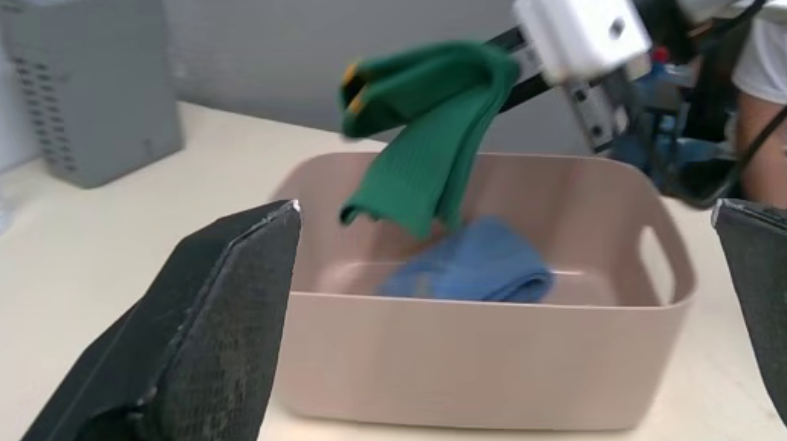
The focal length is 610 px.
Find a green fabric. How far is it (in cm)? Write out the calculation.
Location: (443, 92)
Endpoints: (429, 46), (429, 234)
Apparent size = 234 - 46 = 188 px
Actual size ~ 9.8 cm
Depth = focal length * actual size / apparent size = 610 * 9.8 / 188 = 31.8 cm
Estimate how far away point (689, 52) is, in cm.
30.2
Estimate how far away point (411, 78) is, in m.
0.30
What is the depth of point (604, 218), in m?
0.43
